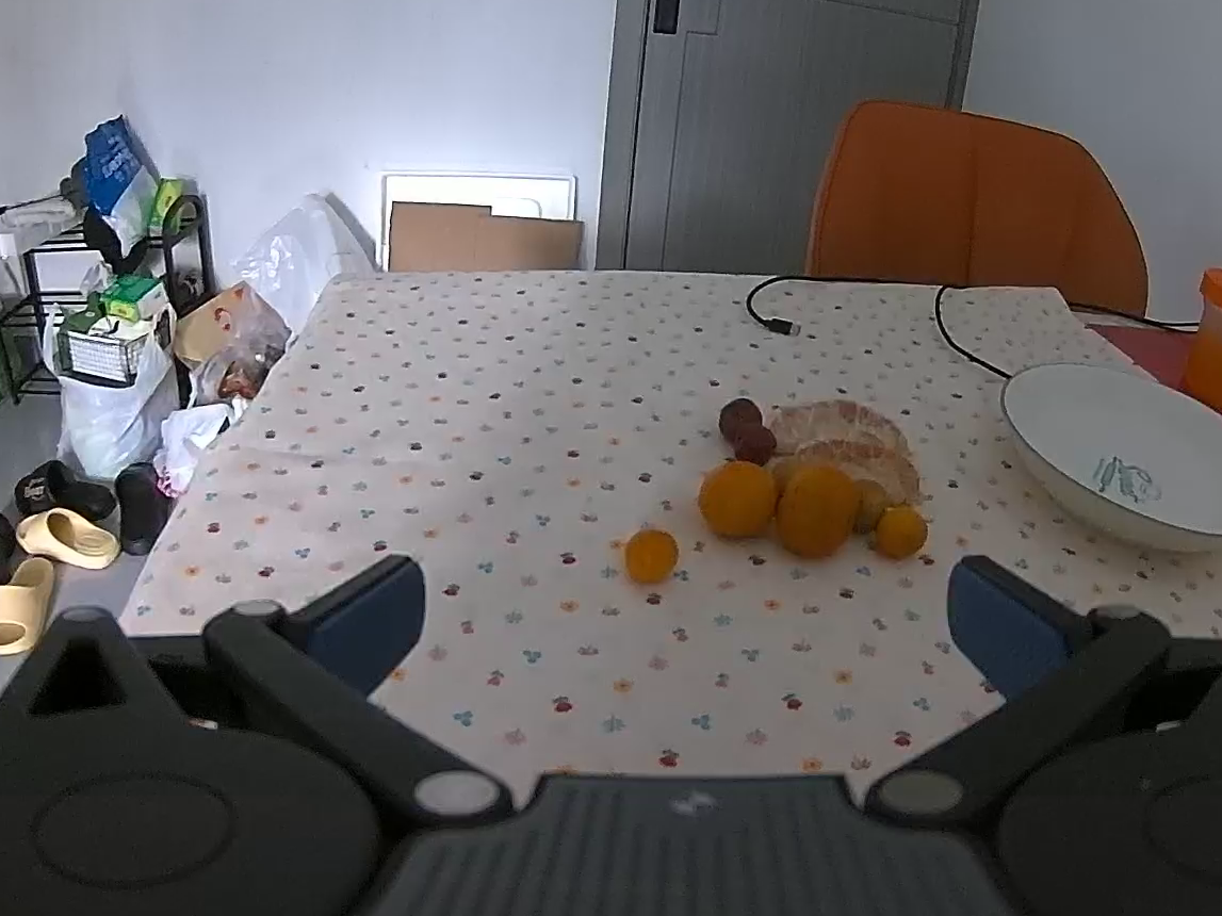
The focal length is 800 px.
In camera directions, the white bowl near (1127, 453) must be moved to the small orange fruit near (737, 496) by 27.9 cm left, 0.3 cm down and 11.3 cm back.
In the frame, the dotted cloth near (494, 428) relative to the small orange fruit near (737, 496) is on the left.
